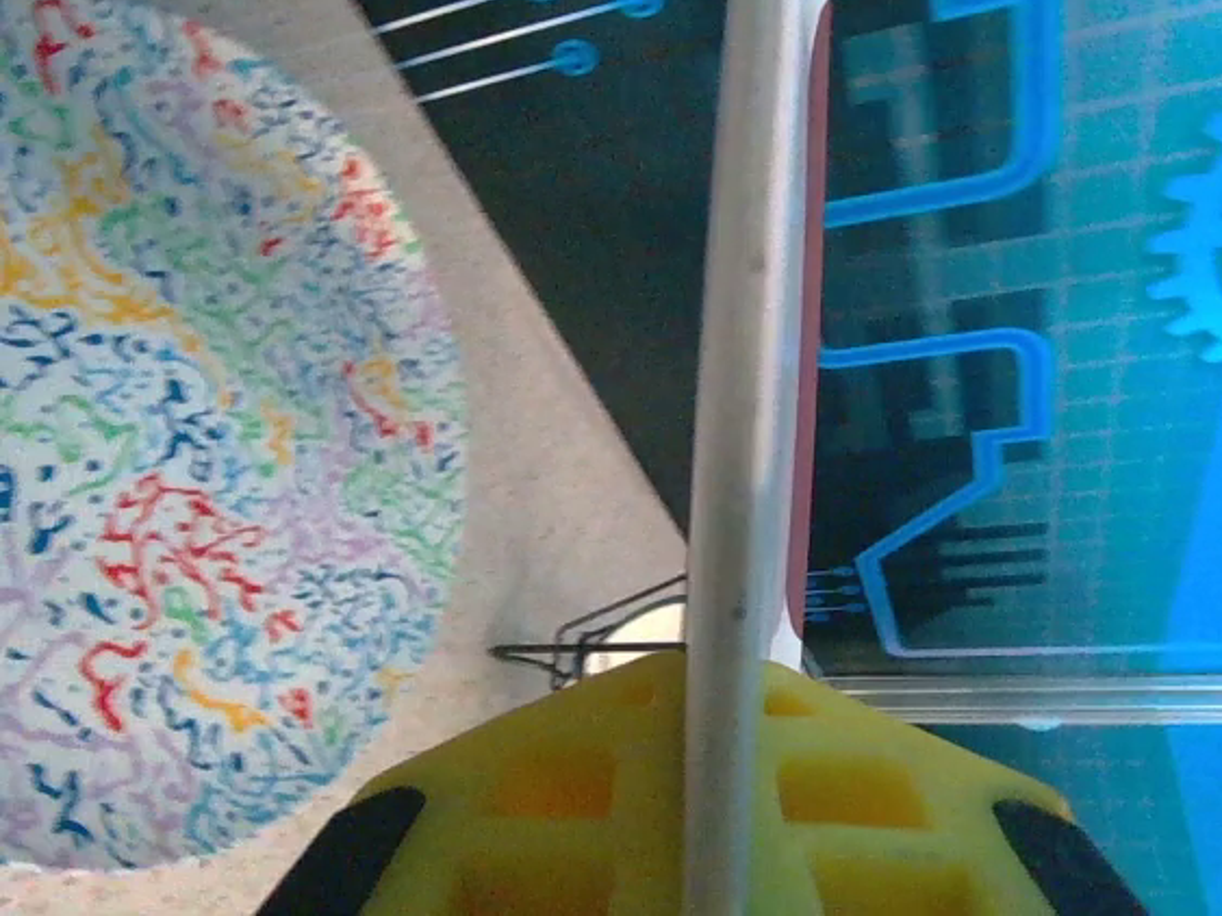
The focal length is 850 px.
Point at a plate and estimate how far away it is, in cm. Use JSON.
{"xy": [233, 374], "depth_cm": 27.5}
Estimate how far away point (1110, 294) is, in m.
0.475
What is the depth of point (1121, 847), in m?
0.796
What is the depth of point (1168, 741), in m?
0.838
